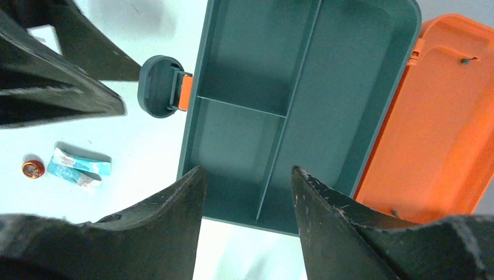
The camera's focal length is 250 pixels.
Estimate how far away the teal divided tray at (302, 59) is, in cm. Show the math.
Real size ~ 15.5 cm
Edges: (192, 89), (381, 122)
Apparent size = sqrt((381 - 192)**2 + (122 - 89)**2) = 192 px
Distance = focal length * real size / apparent size = 250 * 15.5 / 192 = 20.2 cm
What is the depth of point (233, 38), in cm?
19.8
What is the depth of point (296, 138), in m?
0.23
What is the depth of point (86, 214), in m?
0.37
